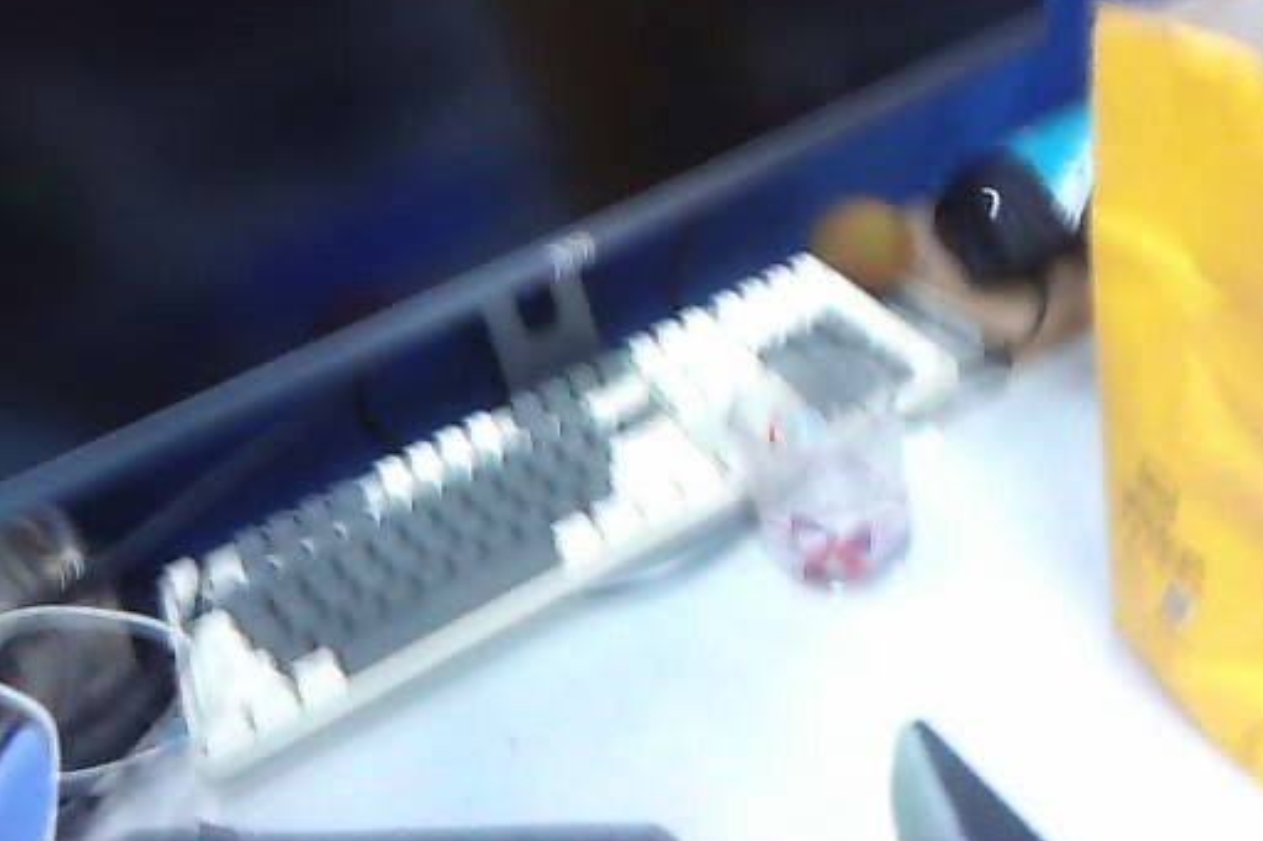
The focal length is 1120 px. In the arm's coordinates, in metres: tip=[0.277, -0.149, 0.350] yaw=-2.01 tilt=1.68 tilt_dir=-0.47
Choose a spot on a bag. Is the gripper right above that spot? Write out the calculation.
Bag: at (1217, 435)
Spot straight below the gripper: below the picture
Offset right in the picture ≈ 0.165 m
Offset up in the picture ≈ 0.239 m
Picture right, in the arm's axes = (cos(yaw), sin(yaw)) = (cos(-2.01), sin(-2.01)) = (-0.425, -0.905)
Picture up, in the arm's axes = (-sin(yaw), cos(yaw)) = (0.905, -0.425)
Move = offset right × picture right + offset up × picture up = 0.165 × (-0.425, -0.905) + 0.239 × (0.905, -0.425) = (0.146, -0.251) m
Goal = tip + move = (0.277, -0.149) + (0.146, -0.251) = (0.423, -0.400) m
Length of the move = √(0.146² + (-0.251)²) = 0.290 m
Lined up (within 0.02 m)? 0.290 ≥ 0.02, so no
